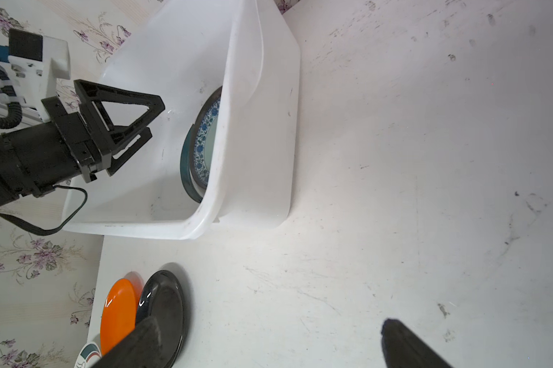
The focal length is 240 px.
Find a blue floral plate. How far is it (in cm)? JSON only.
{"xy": [207, 120], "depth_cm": 41.3}
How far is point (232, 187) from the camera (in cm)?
21.1
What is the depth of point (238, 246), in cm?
35.5
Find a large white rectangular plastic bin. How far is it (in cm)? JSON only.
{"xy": [216, 38], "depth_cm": 38.8}
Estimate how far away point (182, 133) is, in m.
0.530
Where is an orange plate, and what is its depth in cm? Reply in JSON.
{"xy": [117, 323], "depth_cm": 50.5}
